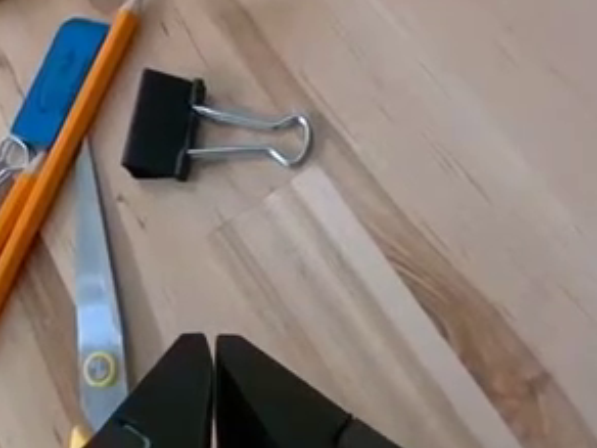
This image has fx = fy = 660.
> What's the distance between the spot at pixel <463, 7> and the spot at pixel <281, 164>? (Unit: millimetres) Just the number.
66
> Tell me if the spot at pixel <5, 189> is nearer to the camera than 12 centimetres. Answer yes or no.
No
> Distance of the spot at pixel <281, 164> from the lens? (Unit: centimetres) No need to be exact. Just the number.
19
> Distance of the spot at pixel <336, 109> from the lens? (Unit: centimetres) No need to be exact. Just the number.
20
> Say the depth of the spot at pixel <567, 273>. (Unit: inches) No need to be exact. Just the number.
7
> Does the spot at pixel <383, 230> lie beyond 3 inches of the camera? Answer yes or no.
Yes
